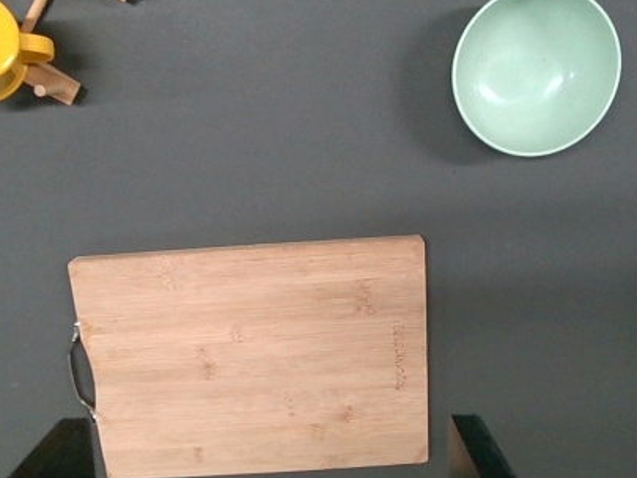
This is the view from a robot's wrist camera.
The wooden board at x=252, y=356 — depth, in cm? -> around 58.8 cm
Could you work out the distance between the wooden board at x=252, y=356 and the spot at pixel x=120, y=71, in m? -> around 0.288 m
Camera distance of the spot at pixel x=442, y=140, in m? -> around 0.547 m
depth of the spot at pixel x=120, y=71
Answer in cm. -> around 52.7 cm
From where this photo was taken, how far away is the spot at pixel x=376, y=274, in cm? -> around 56.6 cm
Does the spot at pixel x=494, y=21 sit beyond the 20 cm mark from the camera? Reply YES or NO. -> YES
